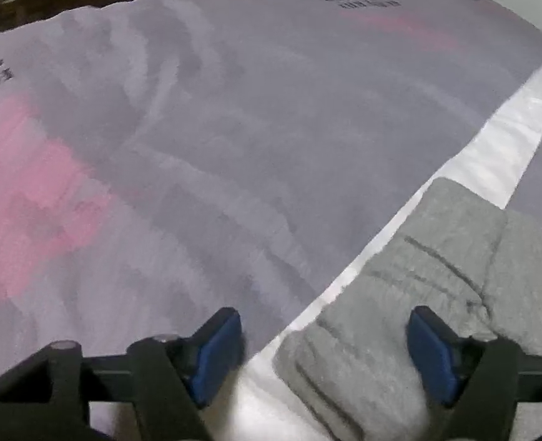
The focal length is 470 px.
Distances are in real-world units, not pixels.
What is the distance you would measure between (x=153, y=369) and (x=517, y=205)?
278 mm

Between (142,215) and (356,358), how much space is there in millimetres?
119

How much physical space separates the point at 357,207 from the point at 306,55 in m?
0.196

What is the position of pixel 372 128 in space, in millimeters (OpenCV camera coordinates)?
(70, -64, 315)

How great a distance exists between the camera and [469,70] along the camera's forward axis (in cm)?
48.1

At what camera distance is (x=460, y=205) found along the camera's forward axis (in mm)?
208

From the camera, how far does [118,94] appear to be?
278 mm

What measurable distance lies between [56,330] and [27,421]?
0.101 meters

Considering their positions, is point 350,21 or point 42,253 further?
point 350,21

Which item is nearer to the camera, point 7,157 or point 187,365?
point 187,365

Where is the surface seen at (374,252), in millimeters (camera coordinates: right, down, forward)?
(50, 15, 224)

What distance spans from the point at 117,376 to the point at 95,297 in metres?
0.084

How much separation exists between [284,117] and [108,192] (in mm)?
133

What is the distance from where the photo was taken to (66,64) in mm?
288

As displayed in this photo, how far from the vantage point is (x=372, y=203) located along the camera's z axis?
0.252 metres

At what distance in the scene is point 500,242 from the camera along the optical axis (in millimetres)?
197

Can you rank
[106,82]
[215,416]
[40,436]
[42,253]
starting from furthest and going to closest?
[106,82] > [42,253] > [215,416] > [40,436]

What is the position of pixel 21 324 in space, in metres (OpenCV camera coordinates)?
(-0.095, 0.039, 0.155)

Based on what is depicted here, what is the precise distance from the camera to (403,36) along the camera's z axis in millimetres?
501

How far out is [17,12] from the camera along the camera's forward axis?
117.0 cm

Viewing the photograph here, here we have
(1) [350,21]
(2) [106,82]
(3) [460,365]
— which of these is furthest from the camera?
(1) [350,21]

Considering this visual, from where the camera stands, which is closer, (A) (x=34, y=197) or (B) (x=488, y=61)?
(A) (x=34, y=197)

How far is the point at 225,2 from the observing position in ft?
1.473
